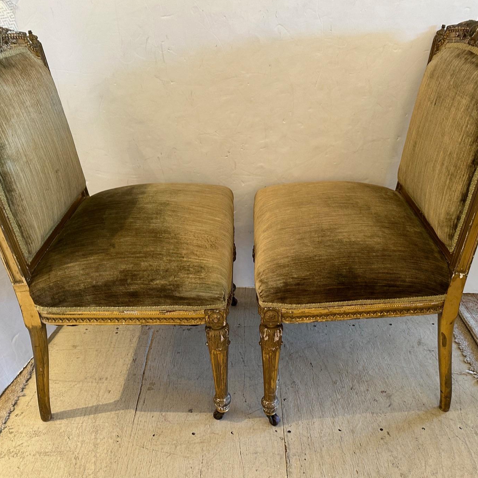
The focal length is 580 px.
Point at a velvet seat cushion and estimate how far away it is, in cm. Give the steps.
Pixel: (142, 251)
Edge pixels: (32, 277), (233, 230)
Span in pixels = √((233 − 32)² + (277 − 230)²) = 206 px
Actual span ≈ 45.9 cm
Distance from the camera = focal length × actual span / span in pixels = 580 × 45.9 / 206 = 129.2 cm
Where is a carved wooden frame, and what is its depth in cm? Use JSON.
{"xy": [472, 225], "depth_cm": 121.3}
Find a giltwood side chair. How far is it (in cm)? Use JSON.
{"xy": [403, 221], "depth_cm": 136.9}
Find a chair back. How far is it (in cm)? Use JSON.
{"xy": [11, 139], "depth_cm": 117.5}
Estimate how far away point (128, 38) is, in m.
1.442
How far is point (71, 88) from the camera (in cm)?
151.6
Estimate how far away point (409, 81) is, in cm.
151.0
